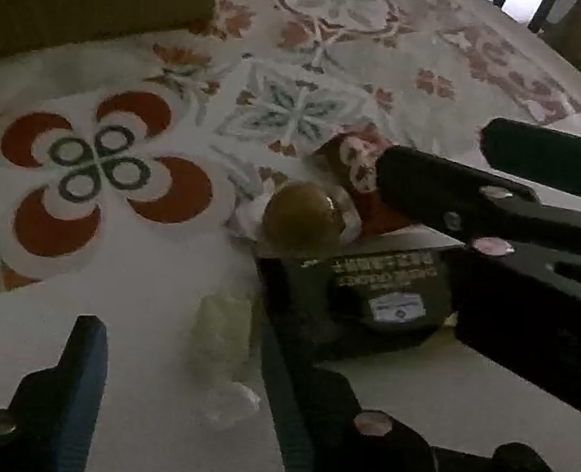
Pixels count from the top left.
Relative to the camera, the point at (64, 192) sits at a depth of 0.177m.
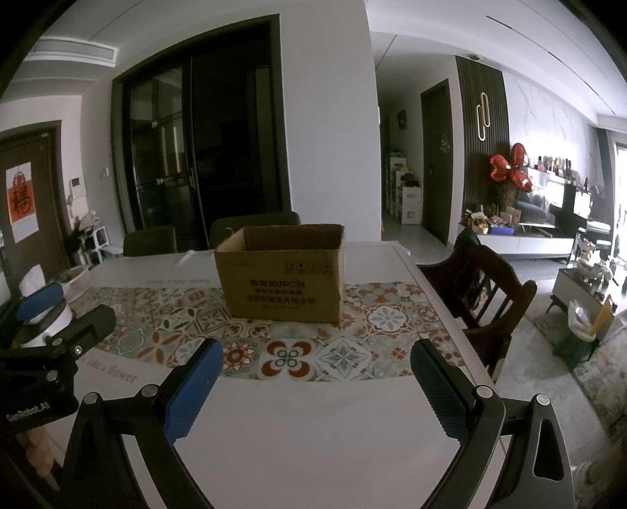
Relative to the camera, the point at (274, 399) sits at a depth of 0.300m.
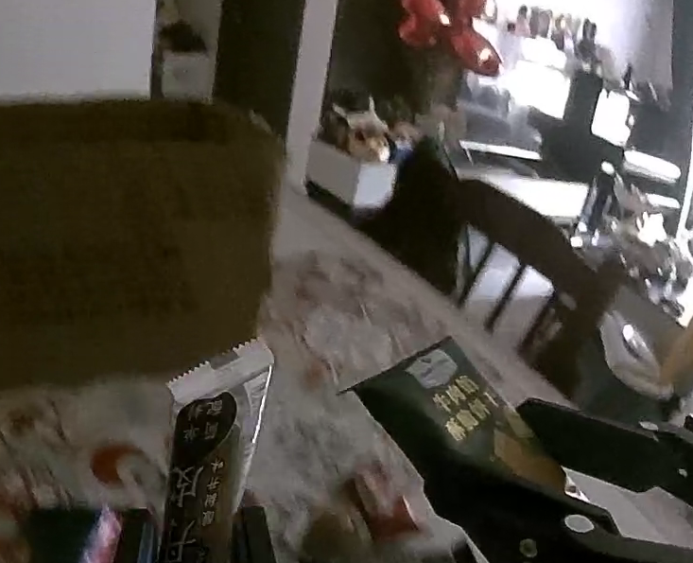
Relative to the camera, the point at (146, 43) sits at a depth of 1.370m.
